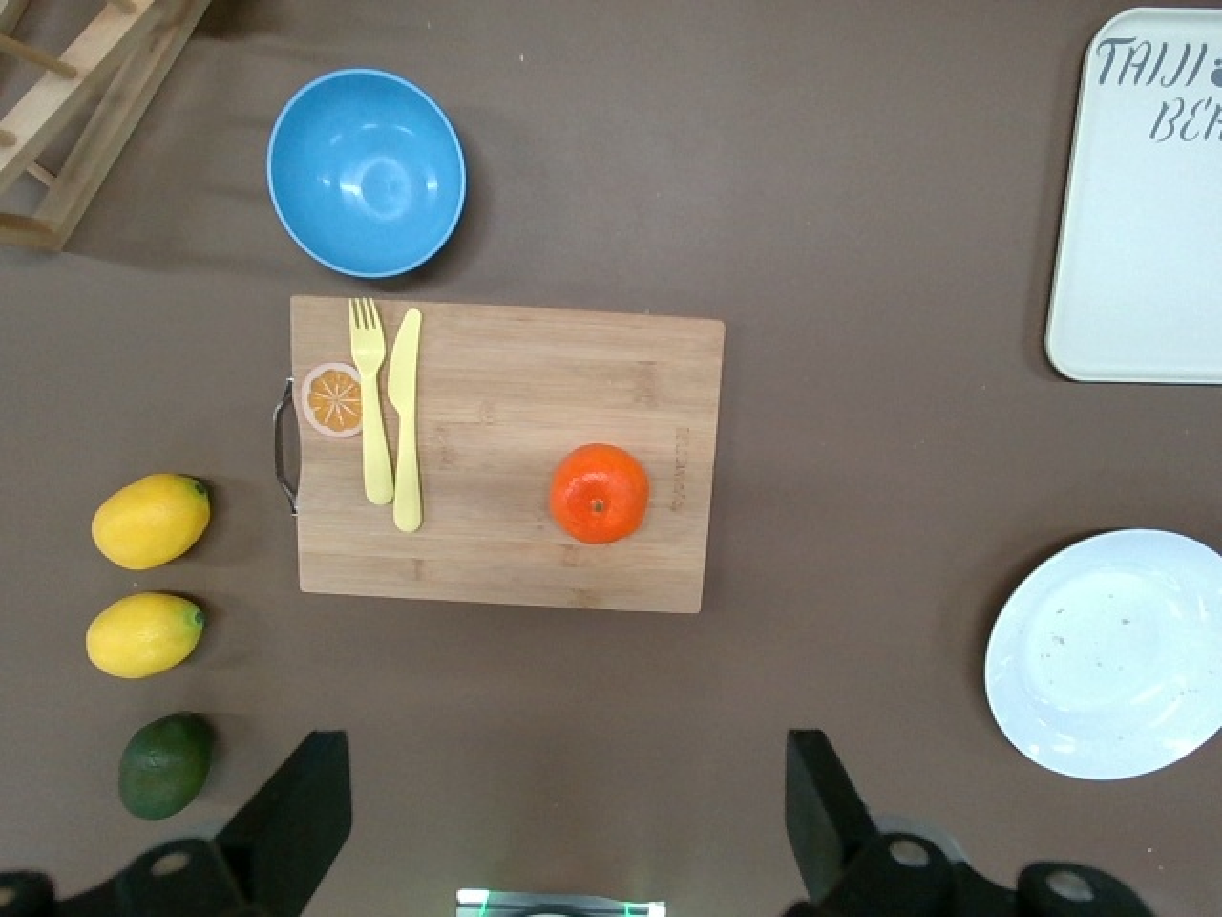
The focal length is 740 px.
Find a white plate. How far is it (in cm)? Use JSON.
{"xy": [1104, 644], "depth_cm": 62.3}
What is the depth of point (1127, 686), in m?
0.631
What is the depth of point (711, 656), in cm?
62.7
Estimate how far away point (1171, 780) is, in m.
0.660
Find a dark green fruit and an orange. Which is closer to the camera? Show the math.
Dark green fruit: at (167, 755), depth ≈ 58.5 cm
Orange: at (600, 486), depth ≈ 52.7 cm
Depths: 52.7 < 58.5
Closer: orange
